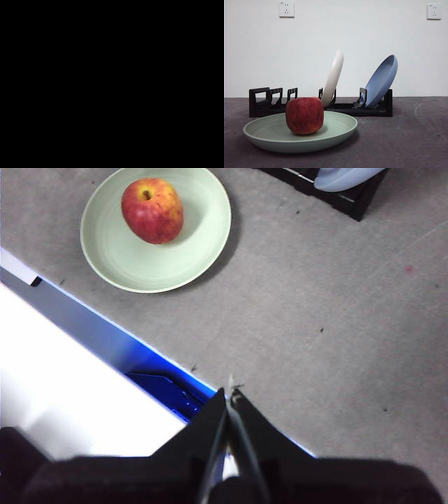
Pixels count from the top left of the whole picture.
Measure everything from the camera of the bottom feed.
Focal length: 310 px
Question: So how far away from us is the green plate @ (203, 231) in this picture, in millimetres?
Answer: ~425 mm

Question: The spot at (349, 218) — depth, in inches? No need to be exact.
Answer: ~16 in

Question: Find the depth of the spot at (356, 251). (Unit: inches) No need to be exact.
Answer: ~16 in

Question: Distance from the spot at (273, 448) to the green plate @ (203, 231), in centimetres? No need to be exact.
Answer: ~38 cm

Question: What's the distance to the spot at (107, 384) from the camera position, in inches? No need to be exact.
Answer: ~15 in

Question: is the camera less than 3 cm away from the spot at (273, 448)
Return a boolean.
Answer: false

